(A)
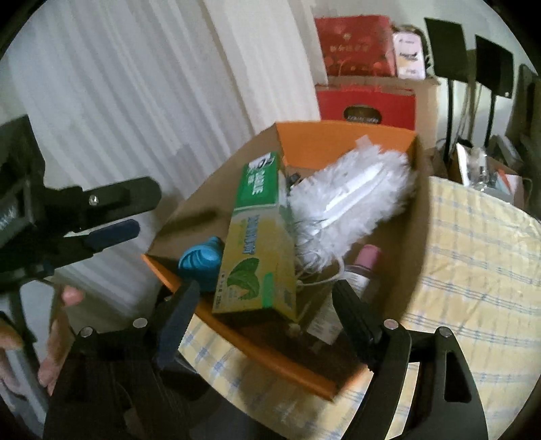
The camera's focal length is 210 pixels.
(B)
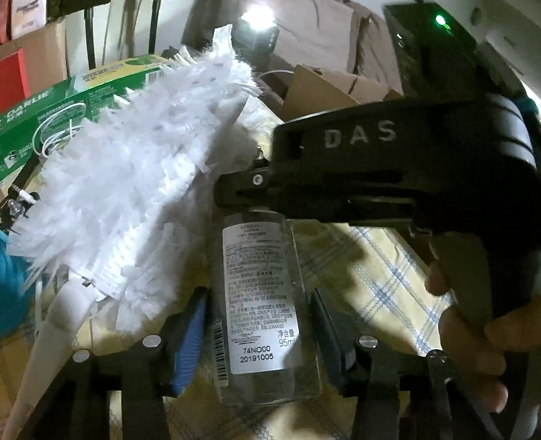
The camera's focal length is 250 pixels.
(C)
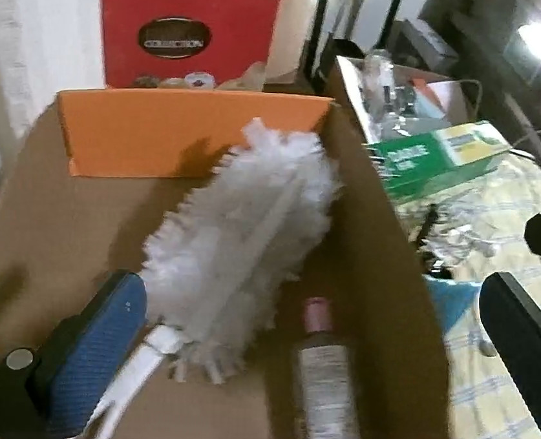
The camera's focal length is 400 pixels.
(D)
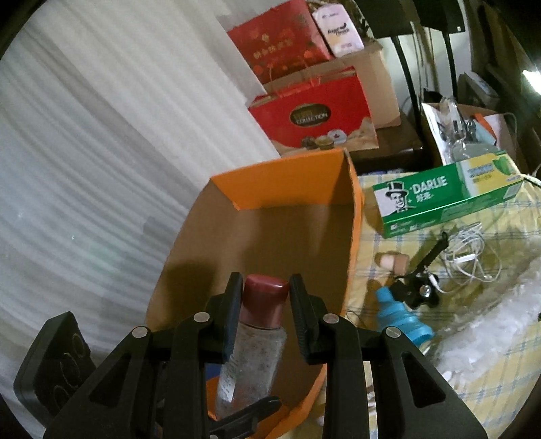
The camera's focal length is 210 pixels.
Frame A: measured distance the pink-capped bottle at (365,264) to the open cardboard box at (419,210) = 0.080 m.
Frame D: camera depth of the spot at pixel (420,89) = 0.579 m.
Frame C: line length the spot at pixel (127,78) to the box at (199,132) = 0.360 m.
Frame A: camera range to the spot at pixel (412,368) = 0.126 m.
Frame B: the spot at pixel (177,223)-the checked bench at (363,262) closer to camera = The spot at pixel (177,223).
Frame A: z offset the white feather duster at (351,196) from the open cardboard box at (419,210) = 0.049 m.
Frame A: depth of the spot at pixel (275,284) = 0.147 m.
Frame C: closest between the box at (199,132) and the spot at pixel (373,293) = The spot at pixel (373,293).
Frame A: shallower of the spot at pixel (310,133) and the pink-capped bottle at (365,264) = The pink-capped bottle at (365,264).
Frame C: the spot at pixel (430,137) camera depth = 0.394 m.
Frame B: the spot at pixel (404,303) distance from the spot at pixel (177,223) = 0.161 m.
